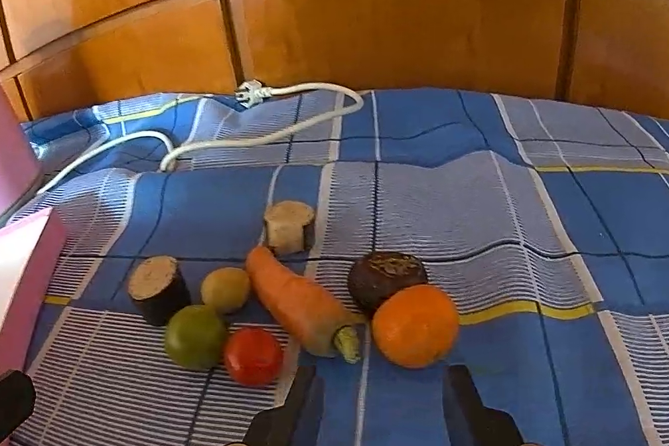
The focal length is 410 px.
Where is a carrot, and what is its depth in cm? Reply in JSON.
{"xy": [308, 311], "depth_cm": 19.2}
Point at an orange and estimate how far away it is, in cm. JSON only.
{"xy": [415, 326], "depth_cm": 17.8}
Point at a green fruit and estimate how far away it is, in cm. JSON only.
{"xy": [197, 335], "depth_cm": 18.3}
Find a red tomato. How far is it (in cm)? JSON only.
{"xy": [252, 356], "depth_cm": 18.1}
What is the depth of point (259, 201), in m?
0.292
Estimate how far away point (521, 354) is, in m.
0.193
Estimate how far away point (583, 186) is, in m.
0.301
